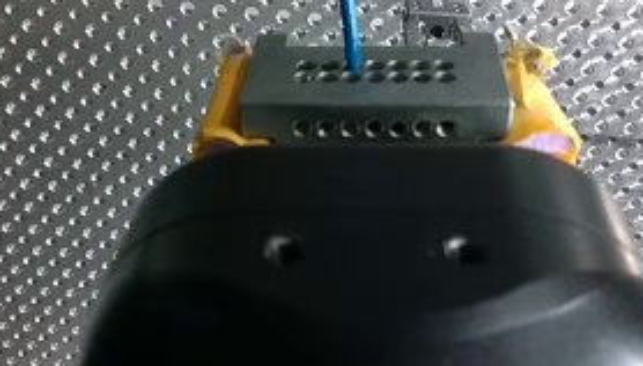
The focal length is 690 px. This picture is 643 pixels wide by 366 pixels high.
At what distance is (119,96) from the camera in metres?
0.47

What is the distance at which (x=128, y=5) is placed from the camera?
44.0 cm

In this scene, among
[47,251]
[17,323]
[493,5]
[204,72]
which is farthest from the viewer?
[17,323]

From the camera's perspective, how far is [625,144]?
476mm

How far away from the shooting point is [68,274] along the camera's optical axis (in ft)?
1.84

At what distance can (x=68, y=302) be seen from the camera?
22.62 inches

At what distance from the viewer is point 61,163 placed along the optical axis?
0.50 m

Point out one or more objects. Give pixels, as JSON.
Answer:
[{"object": "grey connector", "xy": [371, 91]}]

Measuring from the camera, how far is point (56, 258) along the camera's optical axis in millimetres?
550

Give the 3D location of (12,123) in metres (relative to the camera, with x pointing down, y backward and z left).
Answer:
(-0.041, -0.487, 0.212)

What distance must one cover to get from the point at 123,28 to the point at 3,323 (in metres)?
0.29

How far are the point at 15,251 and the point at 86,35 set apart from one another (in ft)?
0.65

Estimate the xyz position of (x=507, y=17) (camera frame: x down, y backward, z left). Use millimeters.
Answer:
(-105, -431, -118)

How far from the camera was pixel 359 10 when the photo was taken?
17.03 inches

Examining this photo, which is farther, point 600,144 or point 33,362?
point 33,362

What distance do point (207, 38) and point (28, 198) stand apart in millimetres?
190

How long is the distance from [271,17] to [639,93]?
0.25m

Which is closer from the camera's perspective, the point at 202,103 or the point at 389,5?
the point at 389,5
